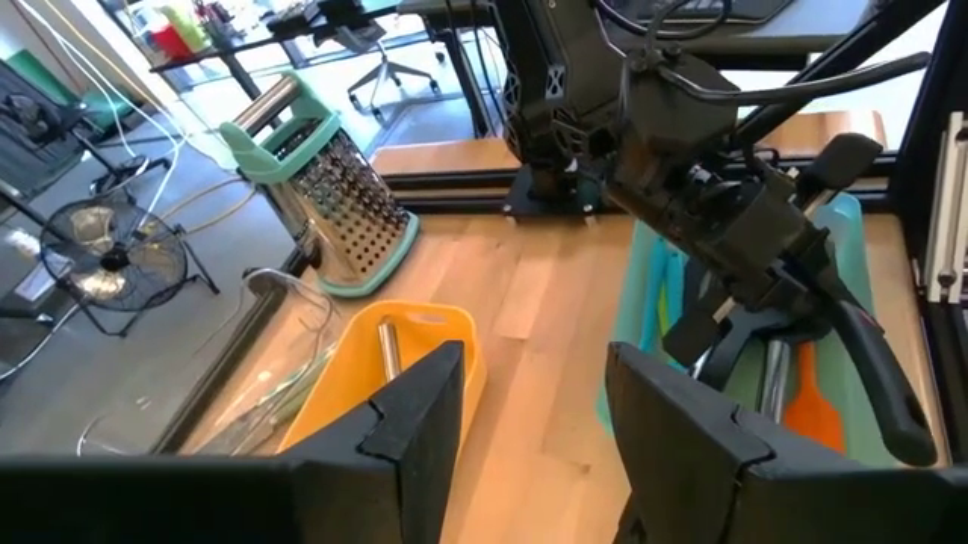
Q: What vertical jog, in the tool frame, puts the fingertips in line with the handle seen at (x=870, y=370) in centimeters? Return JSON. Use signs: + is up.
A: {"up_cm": -8.0}
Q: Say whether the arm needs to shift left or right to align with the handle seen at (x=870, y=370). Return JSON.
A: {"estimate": "right"}
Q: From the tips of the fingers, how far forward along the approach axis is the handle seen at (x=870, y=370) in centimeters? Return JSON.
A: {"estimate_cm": 13.0}
